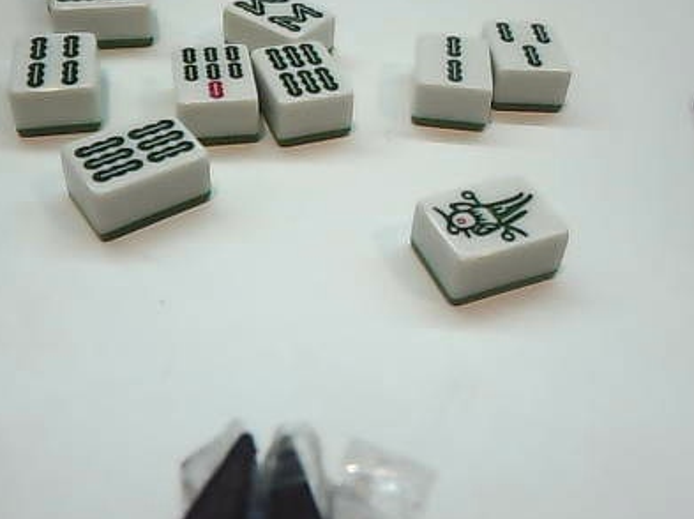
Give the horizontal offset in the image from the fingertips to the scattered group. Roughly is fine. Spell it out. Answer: left by six centimetres
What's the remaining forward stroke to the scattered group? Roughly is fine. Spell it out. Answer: seventeen centimetres
